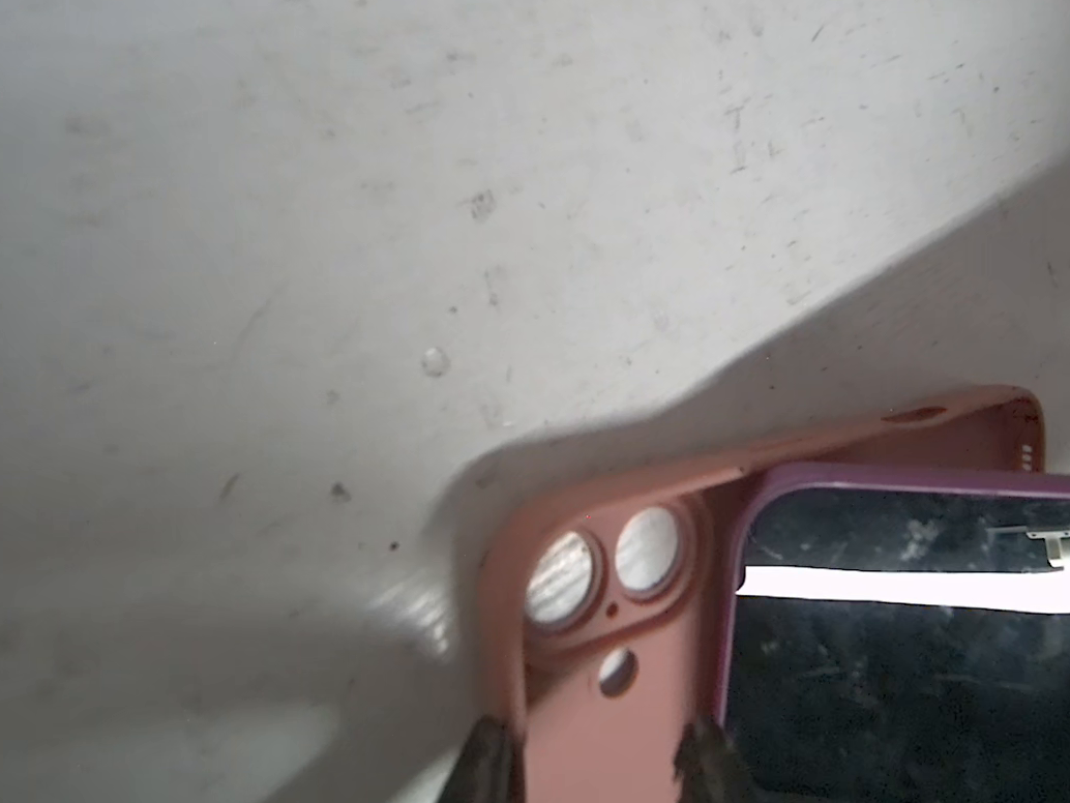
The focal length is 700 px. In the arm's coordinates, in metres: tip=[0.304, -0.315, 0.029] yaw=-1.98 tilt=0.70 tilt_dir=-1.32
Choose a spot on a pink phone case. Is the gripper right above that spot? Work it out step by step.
Pink phone case: at (605, 606)
Spot straight below the gripper: (534, 705)
Offset right in the picture ≈ 0.012 m
Offset up in the picture ≈ 0.012 m
Picture right, in the arm's axes = (cos(yaw), sin(yaw)) = (cos(-1.98), sin(-1.98)) = (-0.398, -0.917)
Picture up, in the arm's axes = (-sin(yaw), cos(yaw)) = (0.917, -0.398)
Move = offset right * picture right + offset up * picture up = 0.012 * (-0.398, -0.917) + 0.012 * (0.917, -0.398) = (0.006, -0.016) m
New position = tip + move = (0.304, -0.315) + (0.006, -0.016) = (0.310, -0.331) m
Length of the move = sqrt(0.006^2 + (-0.016)^2) = 0.017 m
Lined up (within 0.02 m)? 0.017 < 0.02, so yes
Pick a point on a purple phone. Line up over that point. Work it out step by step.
Purple phone: at (1058, 691)
Spot straight below the gripper: (534, 705)
Offset right in the picture ≈ 0.079 m
Offset up in the picture ≈ -0.005 m, after correcting for the viewing angle (in raw pixels, the point is above the landing spot)
Picture right, in the arm's axes = (cos(yaw), sin(yaw)) = (cos(-1.98), sin(-1.98)) = (-0.398, -0.917)
Picture up, in the arm's axes = (-sin(yaw), cos(yaw)) = (0.917, -0.398)
Move = offset right * picture right + offset up * picture up = 0.079 * (-0.398, -0.917) + (-0.005) * (0.917, -0.398) = (-0.036, -0.070) m
New position = tip + move = (0.304, -0.315) + (-0.036, -0.070) = (0.268, -0.385) m
Length of the move = sqrt((-0.036)^2 + (-0.070)^2) = 0.079 m
Already lined up (within 0.02 m)? 0.079 >= 0.02, so no
